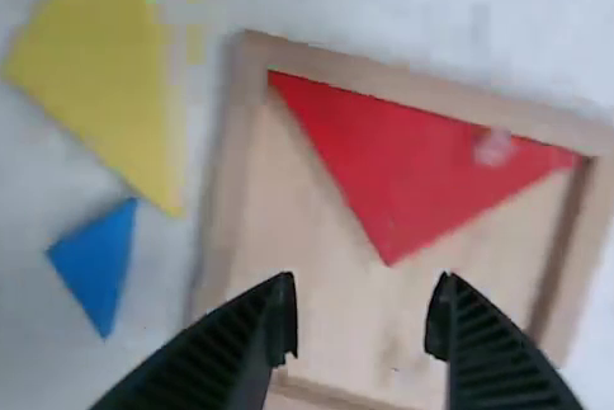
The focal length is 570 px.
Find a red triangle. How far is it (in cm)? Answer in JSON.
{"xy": [410, 174], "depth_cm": 17.0}
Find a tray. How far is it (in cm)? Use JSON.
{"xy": [346, 409], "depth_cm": 19.2}
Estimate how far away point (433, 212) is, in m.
0.17
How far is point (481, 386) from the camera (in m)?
0.09
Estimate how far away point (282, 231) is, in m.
0.18
